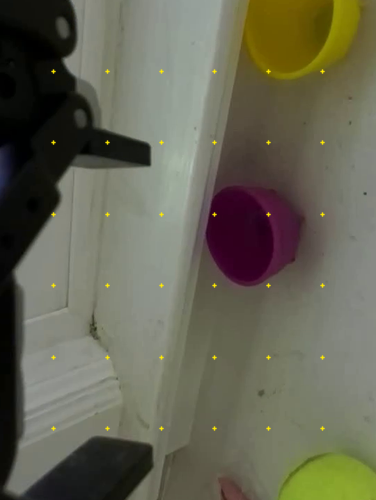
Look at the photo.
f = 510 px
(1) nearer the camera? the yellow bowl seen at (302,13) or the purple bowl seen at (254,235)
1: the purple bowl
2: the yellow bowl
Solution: 2
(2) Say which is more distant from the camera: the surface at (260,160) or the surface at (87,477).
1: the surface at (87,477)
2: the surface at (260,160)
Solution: 2
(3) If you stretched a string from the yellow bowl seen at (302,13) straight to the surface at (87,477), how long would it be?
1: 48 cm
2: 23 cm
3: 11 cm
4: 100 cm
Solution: 2
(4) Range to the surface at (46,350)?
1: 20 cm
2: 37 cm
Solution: 2
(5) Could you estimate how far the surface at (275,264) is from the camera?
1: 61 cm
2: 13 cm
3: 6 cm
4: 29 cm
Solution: 4
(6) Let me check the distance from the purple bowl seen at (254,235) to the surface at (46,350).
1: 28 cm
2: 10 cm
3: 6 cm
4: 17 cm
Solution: 4
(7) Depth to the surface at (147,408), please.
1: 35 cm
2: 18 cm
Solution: 1
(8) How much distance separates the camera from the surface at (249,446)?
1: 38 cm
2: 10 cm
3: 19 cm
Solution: 1
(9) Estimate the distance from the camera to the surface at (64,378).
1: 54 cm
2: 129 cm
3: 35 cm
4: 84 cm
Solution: 3
